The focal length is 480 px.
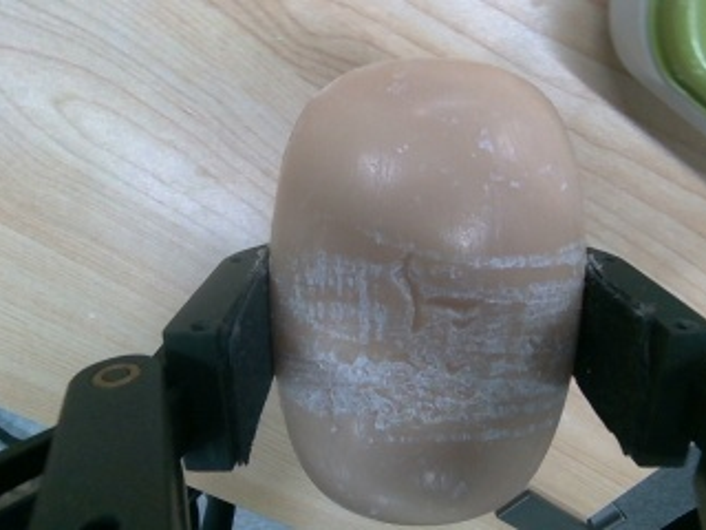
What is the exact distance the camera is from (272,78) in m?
0.13

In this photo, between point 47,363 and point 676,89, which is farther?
point 47,363

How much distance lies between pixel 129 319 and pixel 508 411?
0.456ft

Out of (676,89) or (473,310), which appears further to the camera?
(676,89)

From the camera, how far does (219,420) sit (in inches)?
2.80

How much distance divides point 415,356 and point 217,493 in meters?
0.17

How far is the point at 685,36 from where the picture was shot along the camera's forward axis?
0.09m

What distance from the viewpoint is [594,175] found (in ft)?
0.44

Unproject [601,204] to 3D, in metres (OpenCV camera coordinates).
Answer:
(0.075, -0.018, 0.139)

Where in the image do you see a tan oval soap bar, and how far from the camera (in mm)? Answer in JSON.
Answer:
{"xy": [426, 288], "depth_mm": 73}

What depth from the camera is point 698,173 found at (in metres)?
0.13

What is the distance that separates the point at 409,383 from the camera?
0.258 feet

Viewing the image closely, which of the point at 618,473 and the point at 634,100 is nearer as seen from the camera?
the point at 634,100

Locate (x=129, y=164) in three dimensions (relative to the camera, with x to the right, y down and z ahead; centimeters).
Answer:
(-6.5, -2.9, 14.6)

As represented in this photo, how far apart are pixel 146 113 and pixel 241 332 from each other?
92 mm

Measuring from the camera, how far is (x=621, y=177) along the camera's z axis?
135mm

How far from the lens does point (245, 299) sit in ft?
0.26

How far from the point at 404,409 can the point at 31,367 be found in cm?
16.6
